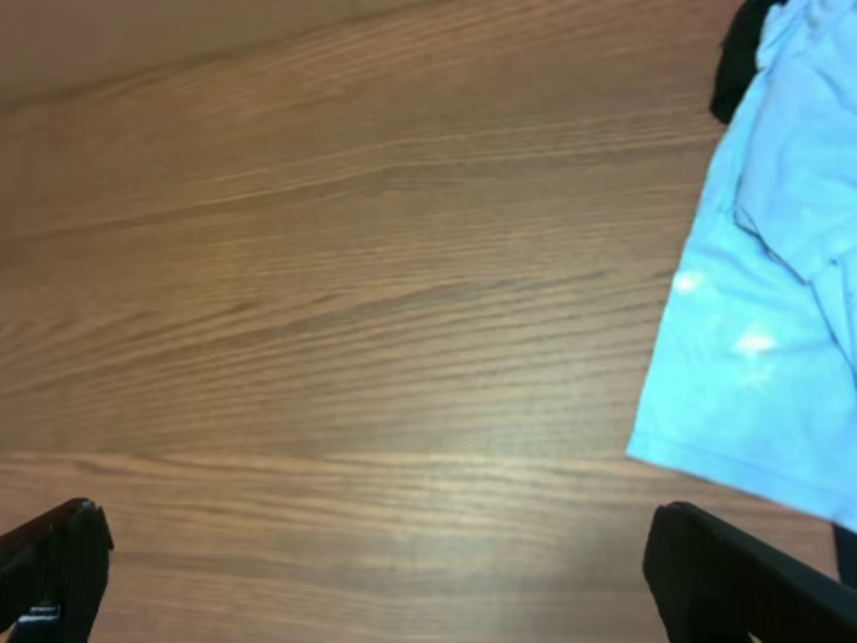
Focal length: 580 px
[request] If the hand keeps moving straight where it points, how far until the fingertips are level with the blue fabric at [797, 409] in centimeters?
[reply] Something like 21 cm.
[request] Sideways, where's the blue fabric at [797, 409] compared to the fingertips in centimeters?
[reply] Approximately 24 cm to the right.
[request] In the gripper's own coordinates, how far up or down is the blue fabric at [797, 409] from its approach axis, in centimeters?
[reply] It's 11 cm down in the gripper's frame.
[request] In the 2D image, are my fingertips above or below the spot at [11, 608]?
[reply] In the 2D image, the fingertips are above the spot at [11, 608].
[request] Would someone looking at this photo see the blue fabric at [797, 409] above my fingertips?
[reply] Yes.
